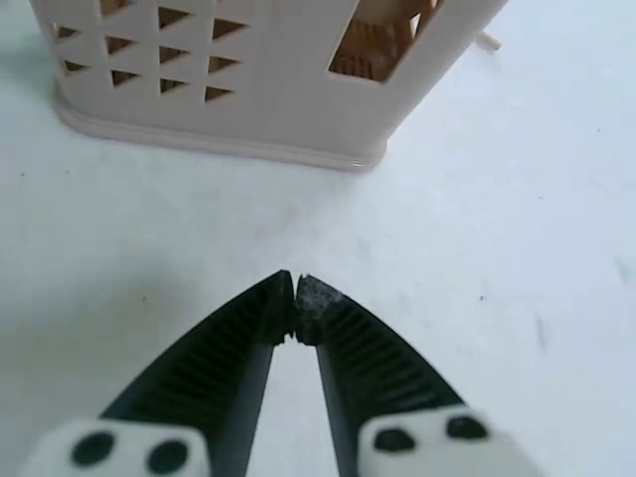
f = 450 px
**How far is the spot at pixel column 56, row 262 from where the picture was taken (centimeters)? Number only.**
16.6

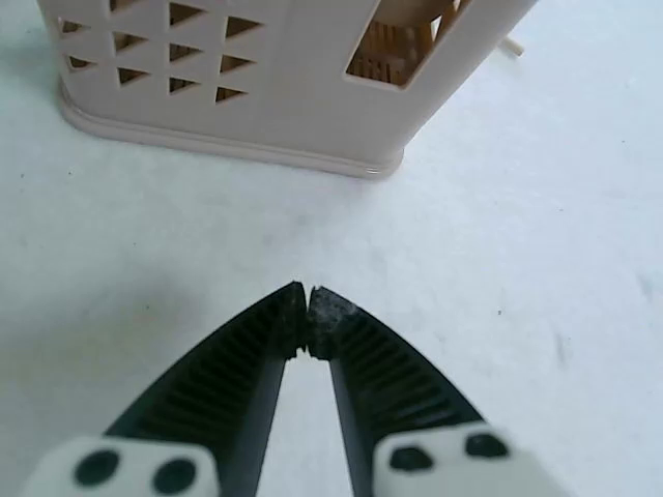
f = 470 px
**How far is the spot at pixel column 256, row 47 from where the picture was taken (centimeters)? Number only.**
14.7

